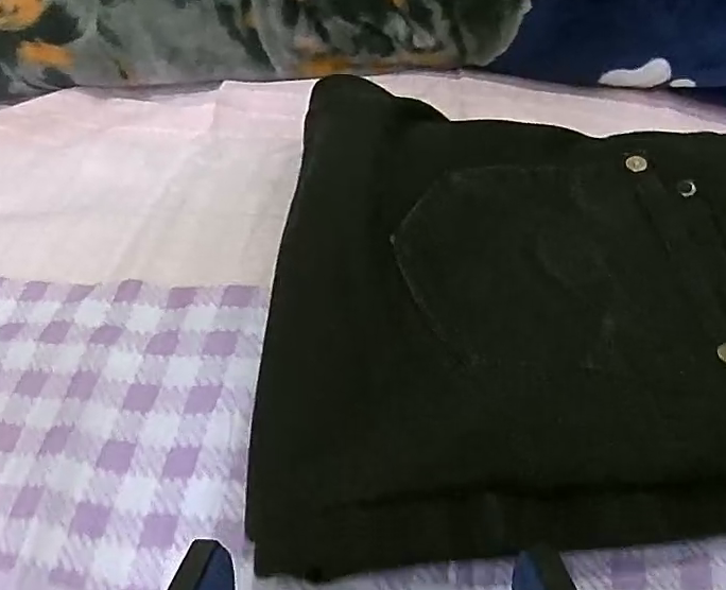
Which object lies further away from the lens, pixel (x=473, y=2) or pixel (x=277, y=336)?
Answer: pixel (x=473, y=2)
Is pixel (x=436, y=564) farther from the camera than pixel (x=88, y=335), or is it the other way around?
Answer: pixel (x=88, y=335)
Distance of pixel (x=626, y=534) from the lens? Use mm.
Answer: roughly 176 mm
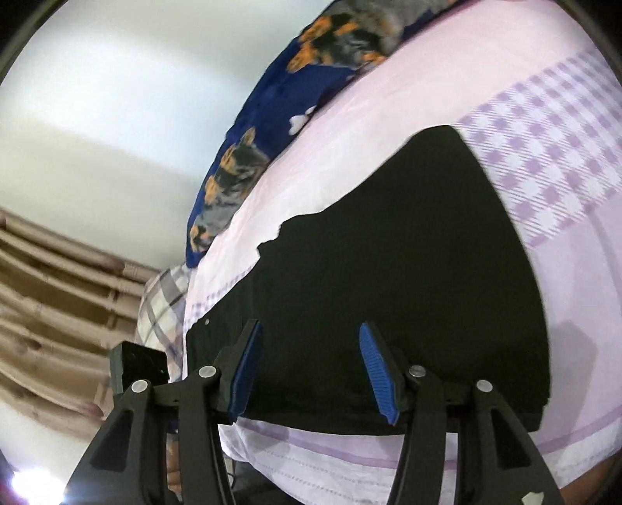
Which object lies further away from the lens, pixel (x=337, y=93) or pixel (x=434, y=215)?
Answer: pixel (x=337, y=93)
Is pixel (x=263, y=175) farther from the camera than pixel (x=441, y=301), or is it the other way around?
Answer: pixel (x=263, y=175)
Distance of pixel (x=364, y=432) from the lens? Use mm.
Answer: roughly 142 mm
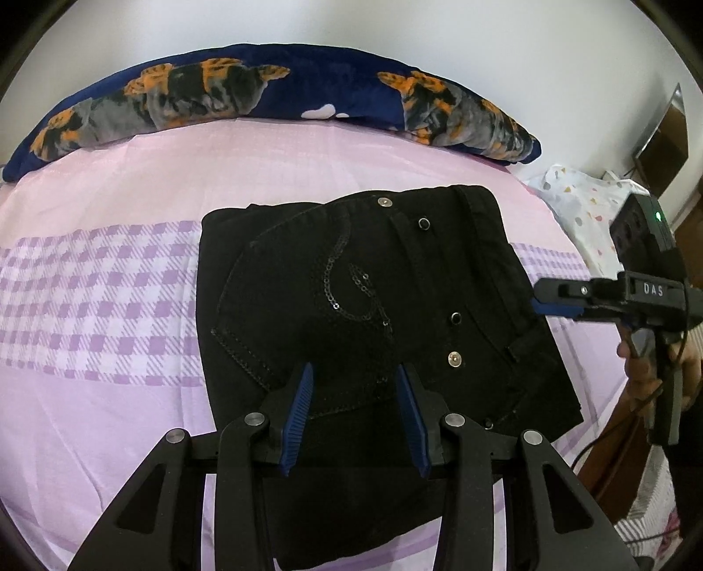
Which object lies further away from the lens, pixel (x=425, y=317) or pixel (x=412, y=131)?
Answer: pixel (x=412, y=131)
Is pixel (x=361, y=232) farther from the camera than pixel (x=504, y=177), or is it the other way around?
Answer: pixel (x=504, y=177)
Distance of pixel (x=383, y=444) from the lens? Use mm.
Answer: roughly 119 mm
